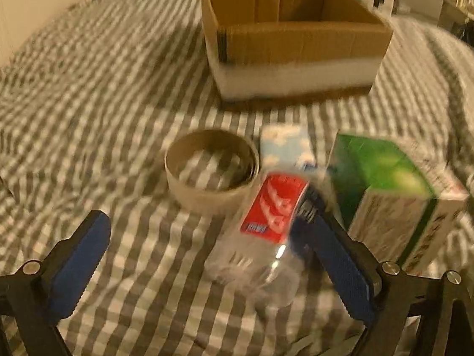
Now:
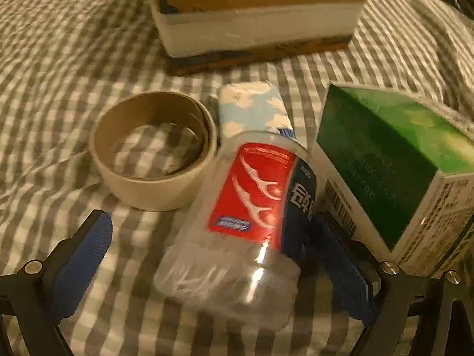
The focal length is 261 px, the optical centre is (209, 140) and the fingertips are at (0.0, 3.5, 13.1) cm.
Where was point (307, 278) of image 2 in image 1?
[316, 272]
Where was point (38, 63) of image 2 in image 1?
[104, 87]
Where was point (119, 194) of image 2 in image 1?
[182, 202]
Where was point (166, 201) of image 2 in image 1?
[218, 210]
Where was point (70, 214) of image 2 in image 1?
[142, 214]
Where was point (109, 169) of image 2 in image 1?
[176, 183]
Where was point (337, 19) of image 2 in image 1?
[359, 71]
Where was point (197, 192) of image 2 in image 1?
[240, 205]
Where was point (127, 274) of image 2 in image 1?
[186, 261]
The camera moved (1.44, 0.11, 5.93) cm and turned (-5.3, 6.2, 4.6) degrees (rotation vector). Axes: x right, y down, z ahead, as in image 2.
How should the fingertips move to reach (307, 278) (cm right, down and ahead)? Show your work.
In image 1: (316, 272)
Lens distortion: large, but it mostly cancels out here
Corrected for the turn = (316, 272) rotated by (5.3, -6.2, -4.6) degrees = (289, 232)
Parallax in y = 232 - 278 = -46 px
Pixels from centre = 232 - 140 = 92 px
Depth = (focal length * move down - pixels from centre * move ahead) / parallax = (261 * 0.11 - 92 * 5.93) / (-46) = (28.71 - 545.56) / (-46) = -516.85 / (-46) = 11.2 cm
Right of the camera: about 5.0 cm
Down from the camera: about 7.0 cm
From the fingertips = (right, down, depth) - fingertips = (5.0, 7.0, 11.2) - (0.0, 3.5, 13.1) = (5.0, 3.5, -1.9) cm
Between the fingers? no
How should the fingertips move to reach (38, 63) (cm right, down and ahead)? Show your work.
In image 1: (104, 87)
Lens distortion: too large to triangulate
Depth by eye: about 25.1 cm
Right of the camera: about -20.3 cm
Down from the camera: about -9.2 cm
From the fingertips = (right, down, depth) - fingertips = (-20.3, -9.2, 25.1) - (0.0, 3.5, 13.1) = (-20.3, -12.7, 12.0) cm
Between the fingers? no
